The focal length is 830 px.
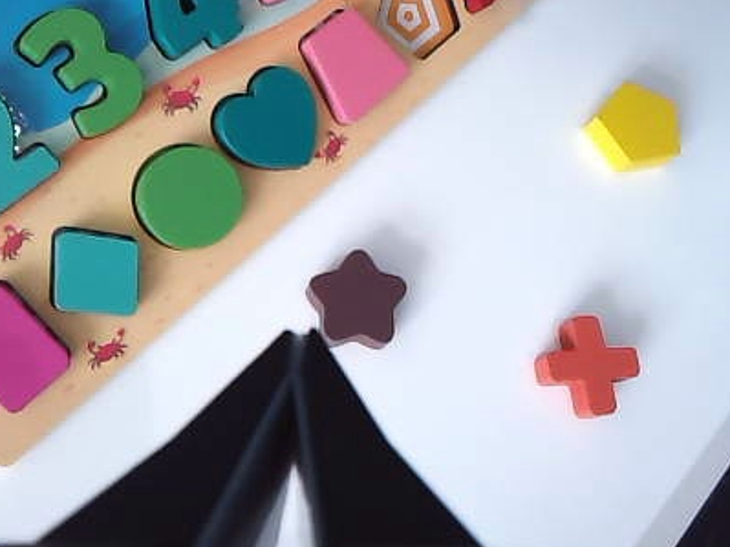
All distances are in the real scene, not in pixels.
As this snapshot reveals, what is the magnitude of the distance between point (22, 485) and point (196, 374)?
59 mm

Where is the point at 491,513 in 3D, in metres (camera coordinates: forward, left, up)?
(0.279, -0.041, -0.078)

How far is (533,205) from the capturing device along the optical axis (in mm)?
312

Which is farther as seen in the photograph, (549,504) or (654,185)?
(654,185)

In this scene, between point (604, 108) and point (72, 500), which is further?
point (604, 108)

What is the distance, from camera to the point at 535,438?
0.289 m

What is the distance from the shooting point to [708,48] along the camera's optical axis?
0.353 metres

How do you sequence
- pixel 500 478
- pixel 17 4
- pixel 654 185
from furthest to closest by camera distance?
1. pixel 654 185
2. pixel 500 478
3. pixel 17 4

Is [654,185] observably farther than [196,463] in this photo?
Yes

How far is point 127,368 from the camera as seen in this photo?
0.858 feet

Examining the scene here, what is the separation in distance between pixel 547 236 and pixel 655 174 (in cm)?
5.7

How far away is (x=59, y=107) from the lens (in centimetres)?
24.7

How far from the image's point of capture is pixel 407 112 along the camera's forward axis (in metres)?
0.304

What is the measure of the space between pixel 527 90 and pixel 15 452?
222 mm

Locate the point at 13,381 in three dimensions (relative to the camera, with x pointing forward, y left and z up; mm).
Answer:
(242, 102, -31)

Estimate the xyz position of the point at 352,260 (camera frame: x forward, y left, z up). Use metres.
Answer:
(0.281, 0.004, 0.004)

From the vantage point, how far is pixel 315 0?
11.26 inches

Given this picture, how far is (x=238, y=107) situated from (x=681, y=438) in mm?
193

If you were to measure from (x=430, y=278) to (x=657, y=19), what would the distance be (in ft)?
0.523

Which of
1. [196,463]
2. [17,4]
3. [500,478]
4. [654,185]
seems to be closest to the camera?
[196,463]

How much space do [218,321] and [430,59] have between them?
0.415ft

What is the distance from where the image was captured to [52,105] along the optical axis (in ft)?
0.806

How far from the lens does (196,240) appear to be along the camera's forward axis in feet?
0.863
